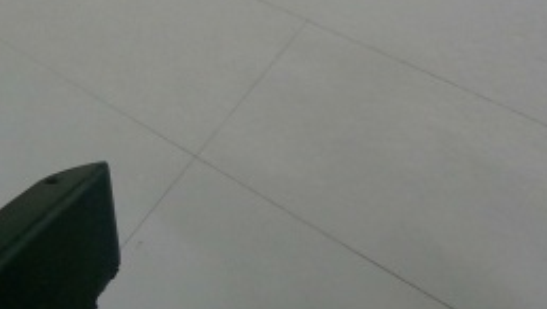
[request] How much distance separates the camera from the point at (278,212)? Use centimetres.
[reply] 19.1 cm or so.
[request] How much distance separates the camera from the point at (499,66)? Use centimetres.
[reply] 21.2 cm or so.
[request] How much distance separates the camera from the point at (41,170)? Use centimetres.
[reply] 21.3 cm or so.
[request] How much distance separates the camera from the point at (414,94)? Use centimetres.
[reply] 21.0 cm or so.
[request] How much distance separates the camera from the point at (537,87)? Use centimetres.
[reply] 20.5 cm or so.
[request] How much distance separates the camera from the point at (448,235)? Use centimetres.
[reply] 17.9 cm or so.
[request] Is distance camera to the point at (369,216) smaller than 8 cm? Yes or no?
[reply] No
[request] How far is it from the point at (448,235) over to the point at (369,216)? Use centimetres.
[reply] Around 3.2 cm, point to point.
